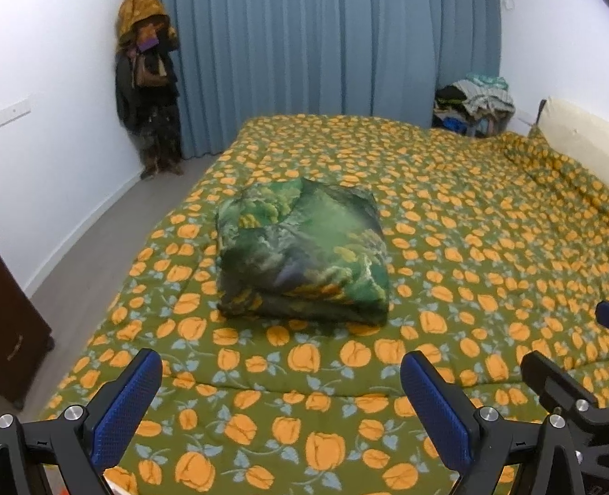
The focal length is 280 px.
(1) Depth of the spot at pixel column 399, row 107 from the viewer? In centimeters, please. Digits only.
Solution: 212.2
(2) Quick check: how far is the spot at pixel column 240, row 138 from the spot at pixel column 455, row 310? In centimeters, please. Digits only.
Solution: 106.9
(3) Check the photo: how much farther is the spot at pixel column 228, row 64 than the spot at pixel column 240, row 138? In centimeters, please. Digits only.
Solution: 84.9
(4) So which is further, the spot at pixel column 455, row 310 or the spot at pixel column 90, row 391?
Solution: spot at pixel column 455, row 310
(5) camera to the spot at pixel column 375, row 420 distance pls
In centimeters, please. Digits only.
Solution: 26.6
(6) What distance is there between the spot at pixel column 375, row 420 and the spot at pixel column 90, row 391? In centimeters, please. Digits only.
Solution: 38.6
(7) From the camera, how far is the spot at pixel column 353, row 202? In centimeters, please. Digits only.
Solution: 47.5
